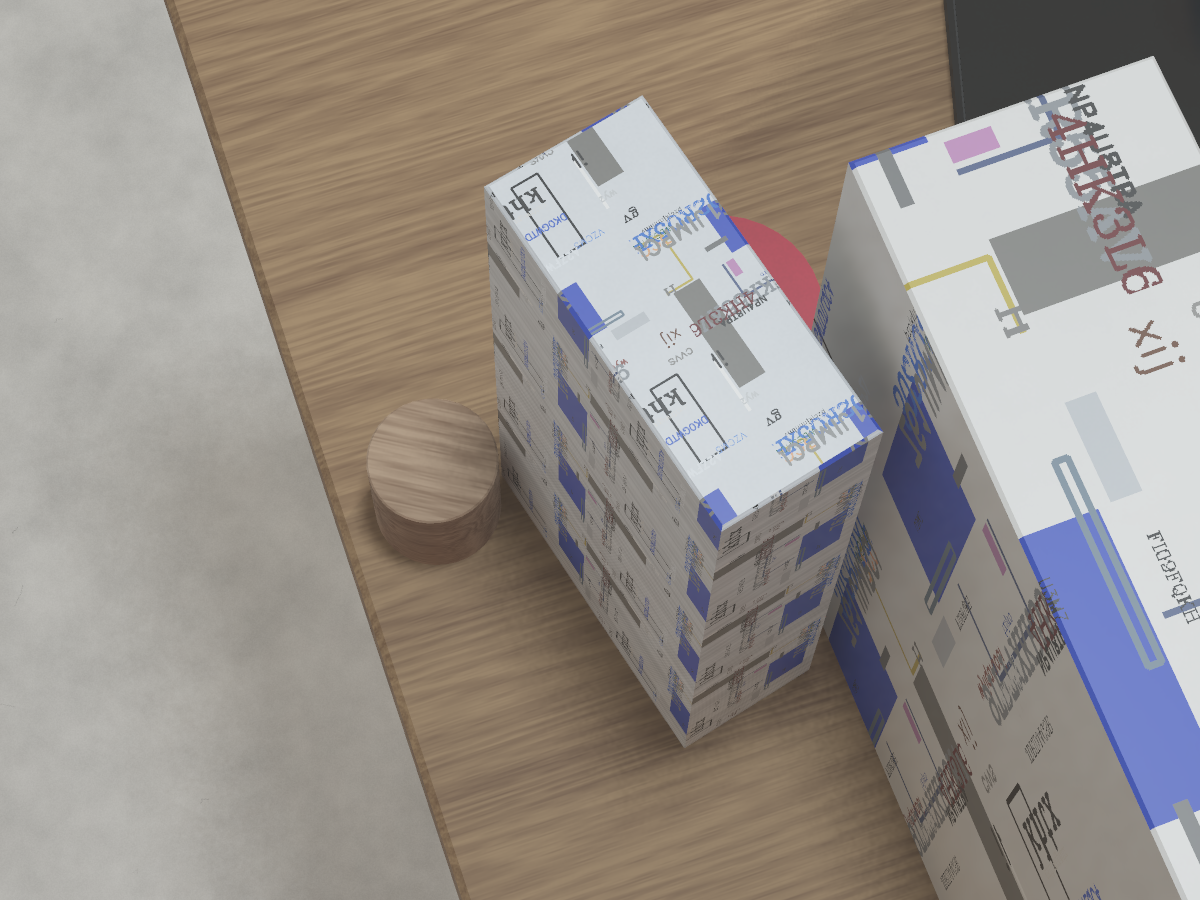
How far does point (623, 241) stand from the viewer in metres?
0.569

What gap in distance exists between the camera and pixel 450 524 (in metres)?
0.704

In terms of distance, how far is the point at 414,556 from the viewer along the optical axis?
73.0 centimetres

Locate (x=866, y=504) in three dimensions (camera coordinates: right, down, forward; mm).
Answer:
(58, 12, 631)

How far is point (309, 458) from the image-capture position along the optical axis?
163.5 cm

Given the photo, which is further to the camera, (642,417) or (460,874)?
(460,874)

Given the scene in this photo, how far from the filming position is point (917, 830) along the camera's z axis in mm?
703

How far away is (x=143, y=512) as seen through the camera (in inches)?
63.91

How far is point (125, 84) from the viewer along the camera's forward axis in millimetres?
1711

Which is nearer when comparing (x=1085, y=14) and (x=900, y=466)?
(x=900, y=466)

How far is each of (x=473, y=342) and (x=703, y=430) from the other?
20.7cm

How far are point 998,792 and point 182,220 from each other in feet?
3.757

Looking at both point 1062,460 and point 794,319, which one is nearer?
point 1062,460

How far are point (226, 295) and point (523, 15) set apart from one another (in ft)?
2.962

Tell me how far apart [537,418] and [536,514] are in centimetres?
7.5

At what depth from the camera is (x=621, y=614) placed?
2.282 feet

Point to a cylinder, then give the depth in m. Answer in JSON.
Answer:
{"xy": [434, 481], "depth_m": 0.704}

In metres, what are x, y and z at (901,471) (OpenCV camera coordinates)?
(0.061, 0.004, 0.589)
